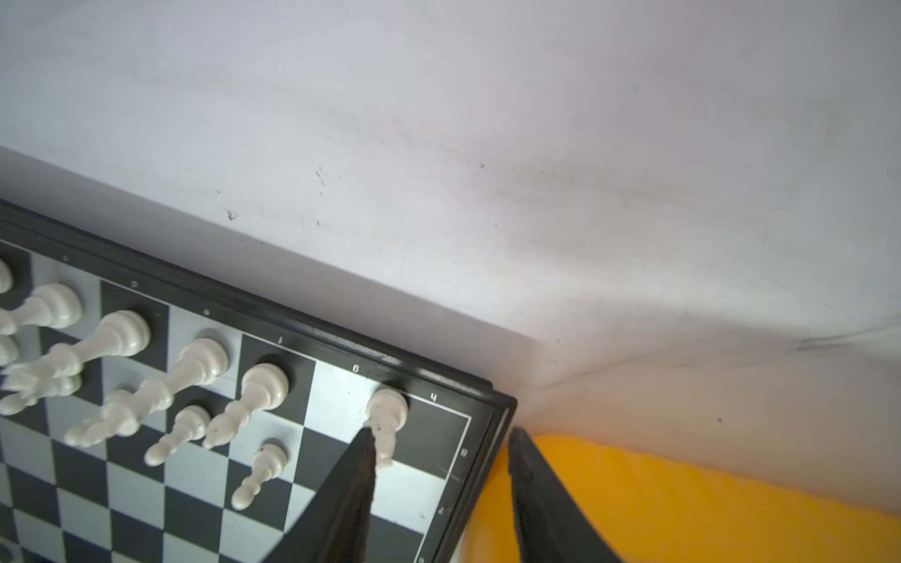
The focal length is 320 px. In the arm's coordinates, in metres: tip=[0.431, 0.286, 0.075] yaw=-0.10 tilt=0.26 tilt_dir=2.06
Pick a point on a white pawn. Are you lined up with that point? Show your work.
White pawn: at (270, 458)
Where the gripper would land: (450, 369)
Offset right in the picture ≈ -0.085 m
Offset up in the picture ≈ -0.048 m
Picture right, in the arm's axes = (cos(yaw), sin(yaw)) = (cos(-0.10), sin(-0.10)) = (0.995, -0.100)
Picture up, in the arm's axes = (-sin(yaw), cos(yaw)) = (0.100, 0.995)
Move = offset right × picture right + offset up × picture up = -0.085 × (0.995, -0.100) + (-0.048) × (0.100, 0.995) = (-0.089, -0.039) m
New position = tip + move = (0.431, 0.286) + (-0.089, -0.039) = (0.342, 0.247) m
Distance to move = √((-0.089)² + (-0.039)²) = 0.097 m
Lined up (within 0.02 m)? 0.097 ≥ 0.02, so no
